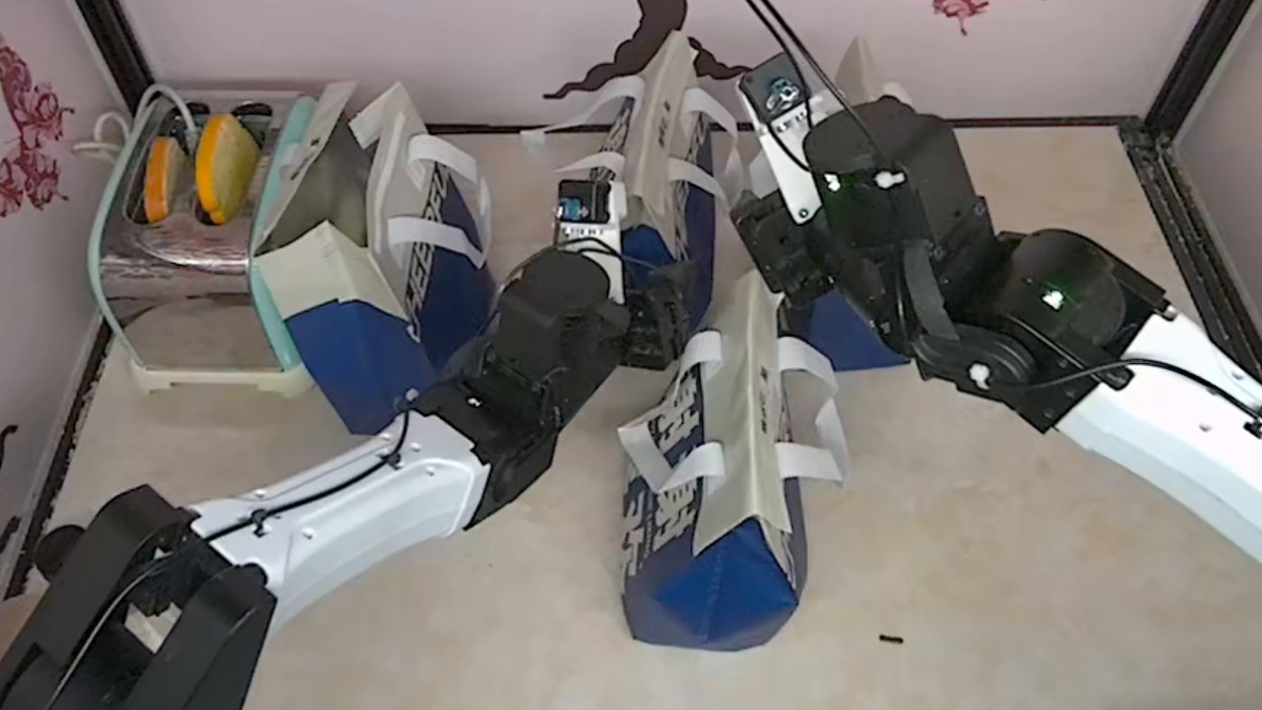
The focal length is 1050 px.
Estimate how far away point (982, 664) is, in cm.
85.0
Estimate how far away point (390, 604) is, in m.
0.91
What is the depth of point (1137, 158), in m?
1.23
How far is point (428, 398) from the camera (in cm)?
64.6
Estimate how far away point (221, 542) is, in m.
0.48
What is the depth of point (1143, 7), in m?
1.16
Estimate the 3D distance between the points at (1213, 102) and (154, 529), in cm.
118.0
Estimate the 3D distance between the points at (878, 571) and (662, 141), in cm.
41.3
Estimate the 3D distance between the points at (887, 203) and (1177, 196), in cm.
91.4
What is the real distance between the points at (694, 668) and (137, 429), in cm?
56.3
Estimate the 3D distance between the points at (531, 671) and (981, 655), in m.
0.36
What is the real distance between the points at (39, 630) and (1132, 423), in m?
0.48
